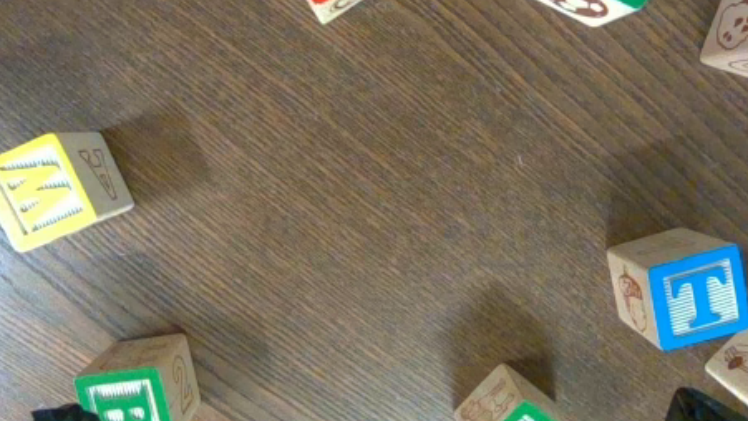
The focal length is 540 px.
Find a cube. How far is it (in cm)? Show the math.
Location: (53, 184)
Opposite edges: (33, 141), (73, 231)
Span in pixels = sqrt((73 - 33)**2 + (231 - 141)**2) = 98 px
True span ~ 3.0 cm
Depth = focal length * true span / span in pixels = 540 * 3.0 / 98 = 16.5 cm
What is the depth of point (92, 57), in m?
0.19
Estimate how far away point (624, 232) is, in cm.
20.2
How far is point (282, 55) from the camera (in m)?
0.19
